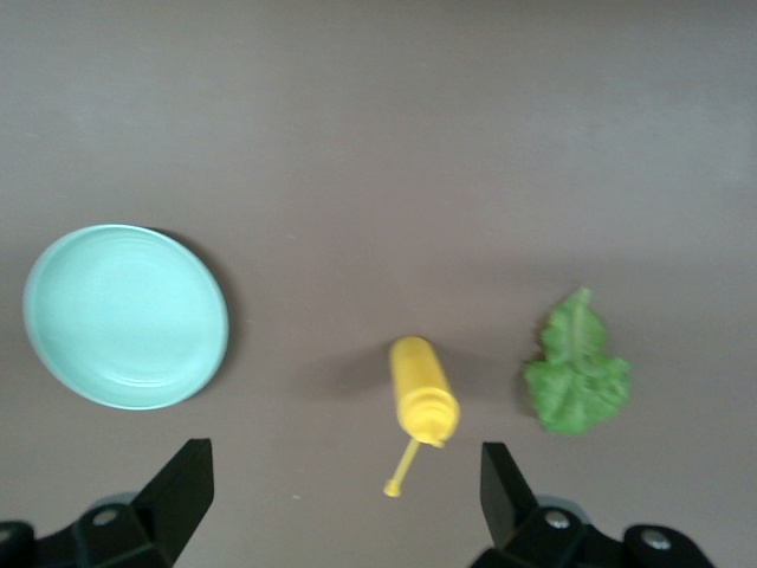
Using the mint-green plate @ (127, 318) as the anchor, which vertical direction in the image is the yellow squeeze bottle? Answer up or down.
down

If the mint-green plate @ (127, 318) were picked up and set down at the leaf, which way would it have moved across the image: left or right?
right

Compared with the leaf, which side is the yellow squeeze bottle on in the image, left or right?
left

